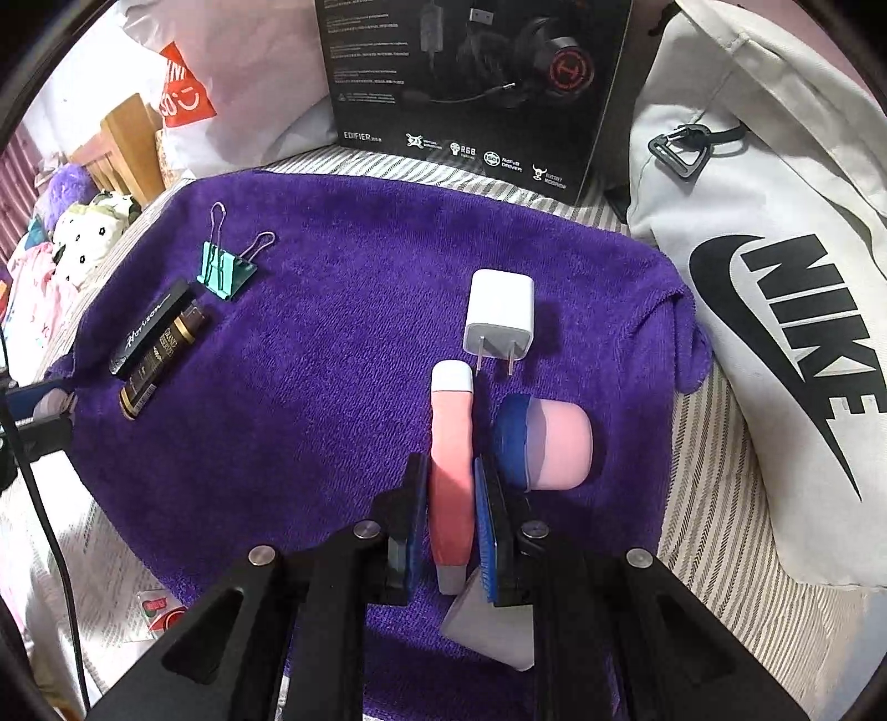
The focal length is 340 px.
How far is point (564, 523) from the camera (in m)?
0.116
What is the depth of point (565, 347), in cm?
14.7
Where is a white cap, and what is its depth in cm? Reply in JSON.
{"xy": [452, 376], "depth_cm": 13.0}
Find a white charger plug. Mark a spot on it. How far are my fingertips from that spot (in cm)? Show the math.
Where the fingertips would meet: at (453, 471), depth ≈ 12.9 cm
White charger plug: at (501, 316), depth ≈ 12.7 cm
Forward = object depth - fingertip depth = 12.7 - 12.9 = -0.2 cm
Right of the fingertips ≈ 1.8 cm
Down from the fingertips ≈ -6.0 cm
Distance = sqrt(forward^2 + right^2 + down^2) = sqrt((-0.2)^2 + 1.8^2 + (-6.0)^2) = 6.3 cm
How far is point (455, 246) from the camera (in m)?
0.161
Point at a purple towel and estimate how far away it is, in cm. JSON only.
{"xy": [343, 344], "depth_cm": 15.0}
